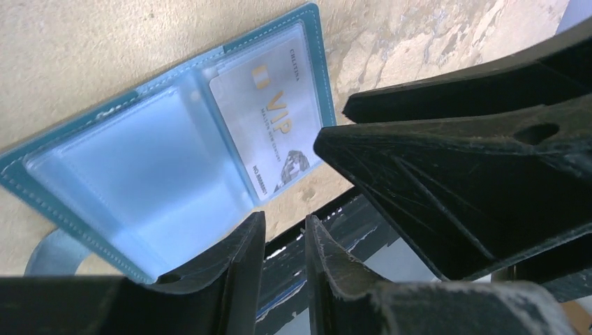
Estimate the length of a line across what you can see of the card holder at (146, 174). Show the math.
True size ≈ 16.0 cm
Edges: (58, 226), (329, 92)
Apparent size = sqrt((329 - 58)^2 + (226 - 92)^2) = 302 px
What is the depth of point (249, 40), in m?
0.145
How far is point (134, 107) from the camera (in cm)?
12.2
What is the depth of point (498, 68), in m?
0.115
